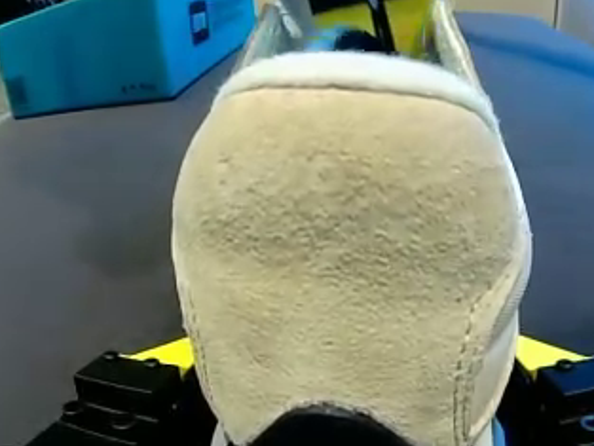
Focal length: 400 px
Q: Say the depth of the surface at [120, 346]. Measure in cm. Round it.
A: about 16cm
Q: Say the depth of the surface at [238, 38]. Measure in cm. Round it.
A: about 61cm
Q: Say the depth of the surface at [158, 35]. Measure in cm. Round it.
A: about 38cm
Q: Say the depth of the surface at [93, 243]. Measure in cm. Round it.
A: about 23cm
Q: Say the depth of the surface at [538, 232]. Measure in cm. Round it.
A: about 19cm
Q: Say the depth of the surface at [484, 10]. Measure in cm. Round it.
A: about 175cm
